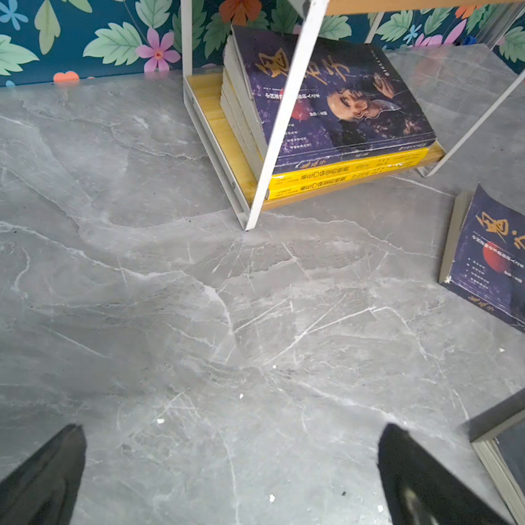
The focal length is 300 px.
Straight-line range from the fingertips to the yellow label at (401, 159): 36 cm.
In the left-right direction, the outermost navy book at (359, 116) is displaced from the claw by 14 cm right.
To grasp the dark portrait book at (514, 266), the jaws have to slide right.
The photo places the dark portrait book at (514, 266) at a depth of 36 cm.
Along where the gripper points, the separation between its tips and the outermost navy book at (359, 116) is 30 cm.
